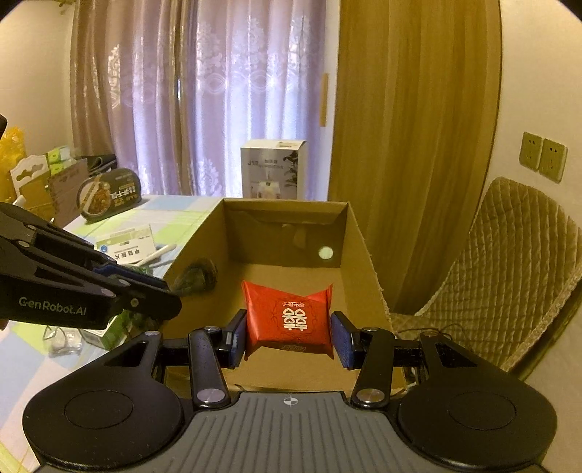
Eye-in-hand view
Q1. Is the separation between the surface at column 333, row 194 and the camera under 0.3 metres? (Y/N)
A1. N.

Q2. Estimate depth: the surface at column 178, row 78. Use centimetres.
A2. Roughly 125.4 centimetres from the viewpoint.

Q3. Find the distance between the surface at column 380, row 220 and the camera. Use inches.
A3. About 30.9 inches from the camera.

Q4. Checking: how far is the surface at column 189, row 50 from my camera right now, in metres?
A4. Depth: 1.166 metres.

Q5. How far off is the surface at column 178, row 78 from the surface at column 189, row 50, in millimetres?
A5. Best guess: 185 millimetres.

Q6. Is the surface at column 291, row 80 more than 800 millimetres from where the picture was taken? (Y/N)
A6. Y.

